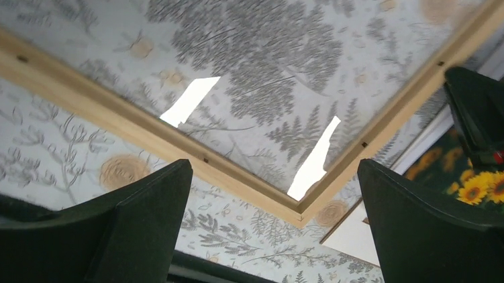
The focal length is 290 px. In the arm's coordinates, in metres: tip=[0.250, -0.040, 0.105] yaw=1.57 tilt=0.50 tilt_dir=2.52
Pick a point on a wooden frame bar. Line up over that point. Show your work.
Wooden frame bar: at (25, 65)
Where the gripper would land: (240, 95)
Error right in the image ≈ -0.135 m
Error up in the image ≈ 0.037 m
Image right, in the arm's axes = (cos(yaw), sin(yaw)) = (cos(1.57), sin(1.57)) = (0.001, 1.000)
Image up, in the arm's axes = (-sin(yaw), cos(yaw)) = (-1.000, 0.001)
Move = error right · image right + error up · image up = -0.135 · (0.001, 1.000) + 0.037 · (-1.000, 0.001) = (-0.037, -0.135) m
Goal = tip + move = (0.250, -0.040) + (-0.037, -0.135) = (0.213, -0.175) m
Length of the move = √((-0.037)² + (-0.135)²) = 0.140 m
Lined up already (within 0.02 m)? 0.140 ≥ 0.02, so no
